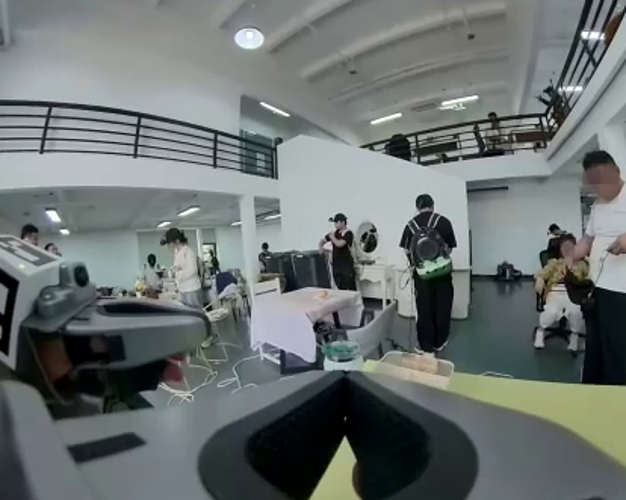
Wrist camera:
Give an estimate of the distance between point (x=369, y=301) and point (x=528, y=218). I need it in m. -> 4.34 m
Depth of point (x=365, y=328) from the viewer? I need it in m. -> 1.43 m
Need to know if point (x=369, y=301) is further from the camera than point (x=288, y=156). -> no
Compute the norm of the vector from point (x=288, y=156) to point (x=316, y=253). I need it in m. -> 2.54 m
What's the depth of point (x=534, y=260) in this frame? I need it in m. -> 3.92 m
